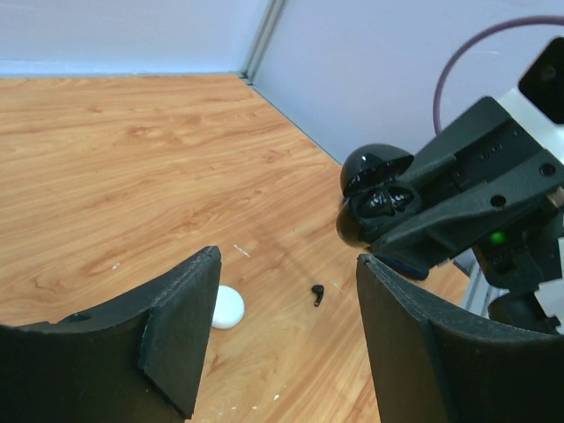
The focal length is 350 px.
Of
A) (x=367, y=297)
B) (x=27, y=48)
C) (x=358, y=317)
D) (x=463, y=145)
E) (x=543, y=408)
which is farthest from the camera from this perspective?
(x=27, y=48)

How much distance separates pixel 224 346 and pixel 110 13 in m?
0.566

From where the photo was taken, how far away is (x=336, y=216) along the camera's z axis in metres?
0.621

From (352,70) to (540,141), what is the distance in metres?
0.633

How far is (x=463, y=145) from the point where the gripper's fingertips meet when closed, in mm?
139

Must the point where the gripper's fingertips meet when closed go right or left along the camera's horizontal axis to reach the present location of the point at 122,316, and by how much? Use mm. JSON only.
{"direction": "left", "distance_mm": 35}

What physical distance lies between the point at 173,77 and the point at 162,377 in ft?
2.385

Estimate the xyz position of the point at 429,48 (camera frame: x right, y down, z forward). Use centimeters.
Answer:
(28.1, -32.7, 67.3)

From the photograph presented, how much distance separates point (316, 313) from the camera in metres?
0.447

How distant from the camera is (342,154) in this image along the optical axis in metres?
0.861

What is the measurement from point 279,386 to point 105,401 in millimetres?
328

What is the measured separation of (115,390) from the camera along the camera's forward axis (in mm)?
65

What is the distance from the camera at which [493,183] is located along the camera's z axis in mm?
194

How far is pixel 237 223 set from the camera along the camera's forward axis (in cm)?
49.7

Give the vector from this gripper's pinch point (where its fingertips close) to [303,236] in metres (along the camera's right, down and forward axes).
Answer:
(0.026, 0.016, 0.392)

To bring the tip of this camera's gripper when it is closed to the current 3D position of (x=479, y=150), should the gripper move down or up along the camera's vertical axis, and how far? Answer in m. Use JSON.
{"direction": "up", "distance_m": 0.059}

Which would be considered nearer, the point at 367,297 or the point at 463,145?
the point at 367,297

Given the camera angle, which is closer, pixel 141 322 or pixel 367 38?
pixel 141 322

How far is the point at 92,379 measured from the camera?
5.8cm

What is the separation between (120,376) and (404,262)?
172mm

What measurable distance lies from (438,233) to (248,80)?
0.832m

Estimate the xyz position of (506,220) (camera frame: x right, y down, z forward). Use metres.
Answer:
(0.131, 0.004, 0.203)

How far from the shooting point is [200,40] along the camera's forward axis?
746 millimetres

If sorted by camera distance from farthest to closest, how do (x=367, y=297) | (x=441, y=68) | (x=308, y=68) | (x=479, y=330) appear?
(x=308, y=68) → (x=441, y=68) → (x=367, y=297) → (x=479, y=330)

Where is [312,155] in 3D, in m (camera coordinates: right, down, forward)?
(0.053, -0.126, 0.739)

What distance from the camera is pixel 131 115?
0.560m

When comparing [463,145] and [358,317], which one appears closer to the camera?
[463,145]
